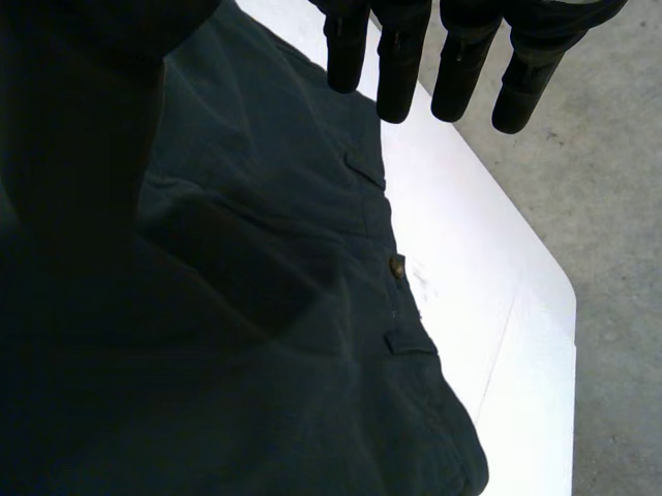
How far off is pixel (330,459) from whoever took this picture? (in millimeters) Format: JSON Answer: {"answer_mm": 172}
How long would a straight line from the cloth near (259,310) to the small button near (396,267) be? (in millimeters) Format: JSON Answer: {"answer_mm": 170}
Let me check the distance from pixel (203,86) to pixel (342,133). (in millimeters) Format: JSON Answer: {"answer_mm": 148}
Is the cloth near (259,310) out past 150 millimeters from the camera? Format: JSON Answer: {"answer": true}
